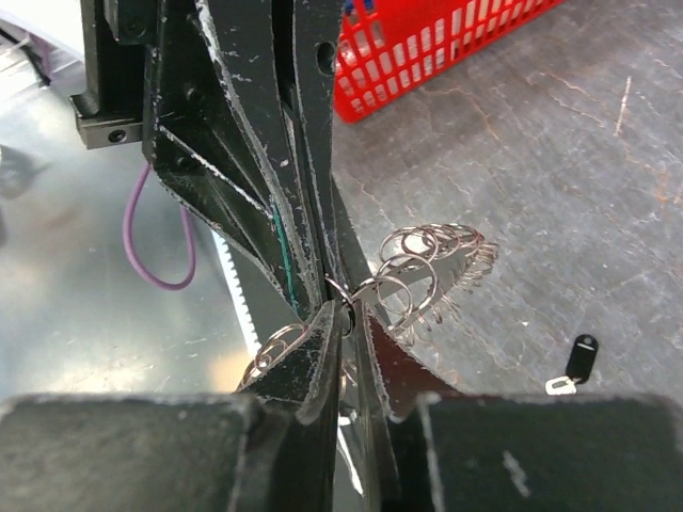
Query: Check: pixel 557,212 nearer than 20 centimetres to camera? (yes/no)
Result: no
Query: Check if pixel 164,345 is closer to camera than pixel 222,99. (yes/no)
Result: no
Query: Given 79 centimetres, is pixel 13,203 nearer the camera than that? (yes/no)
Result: yes
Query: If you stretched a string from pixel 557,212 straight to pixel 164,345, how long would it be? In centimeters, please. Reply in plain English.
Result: Just about 45.5 centimetres.
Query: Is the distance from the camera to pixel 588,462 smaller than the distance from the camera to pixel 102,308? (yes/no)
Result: yes
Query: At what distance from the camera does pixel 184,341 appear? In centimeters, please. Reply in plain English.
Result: 52.8 centimetres or so.
